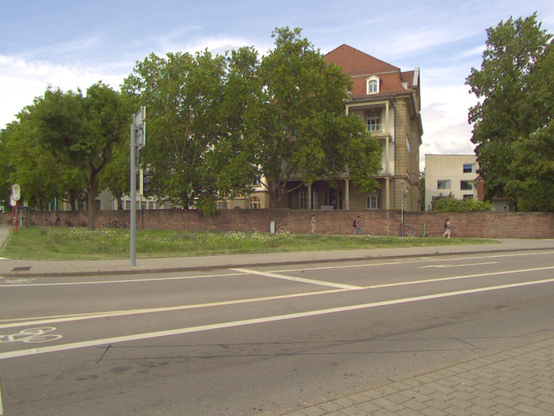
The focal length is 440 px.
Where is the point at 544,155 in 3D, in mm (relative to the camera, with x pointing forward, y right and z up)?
(43077, 24906, 4708)

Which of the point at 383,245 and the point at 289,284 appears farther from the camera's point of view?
the point at 383,245

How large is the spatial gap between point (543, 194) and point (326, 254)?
31.6 metres

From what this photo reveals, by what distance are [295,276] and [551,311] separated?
622cm

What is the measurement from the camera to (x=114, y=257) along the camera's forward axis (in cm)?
1551

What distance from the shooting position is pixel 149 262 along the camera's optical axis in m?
14.3

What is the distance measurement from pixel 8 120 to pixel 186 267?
228 ft

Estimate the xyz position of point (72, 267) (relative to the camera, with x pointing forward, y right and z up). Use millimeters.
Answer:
(12993, -6260, -1741)

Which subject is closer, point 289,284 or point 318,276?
point 289,284

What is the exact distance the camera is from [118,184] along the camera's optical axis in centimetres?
5447

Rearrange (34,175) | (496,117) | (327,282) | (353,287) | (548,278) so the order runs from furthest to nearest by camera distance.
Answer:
(34,175) → (496,117) → (548,278) → (327,282) → (353,287)

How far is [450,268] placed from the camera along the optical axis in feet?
47.1

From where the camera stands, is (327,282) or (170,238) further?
(170,238)

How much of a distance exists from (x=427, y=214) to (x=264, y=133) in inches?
652

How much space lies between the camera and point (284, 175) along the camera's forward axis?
45.8 m

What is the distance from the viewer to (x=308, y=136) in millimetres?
39370

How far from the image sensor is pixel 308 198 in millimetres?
52839

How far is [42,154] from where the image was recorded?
49516 mm

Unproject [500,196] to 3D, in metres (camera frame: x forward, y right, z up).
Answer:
(74.76, 36.40, 1.80)

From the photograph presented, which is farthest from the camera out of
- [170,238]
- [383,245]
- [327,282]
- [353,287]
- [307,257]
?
[383,245]

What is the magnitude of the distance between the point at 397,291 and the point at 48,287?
7.76 meters

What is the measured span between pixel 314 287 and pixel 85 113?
87.8ft

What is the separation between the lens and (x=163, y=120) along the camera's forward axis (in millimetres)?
42661
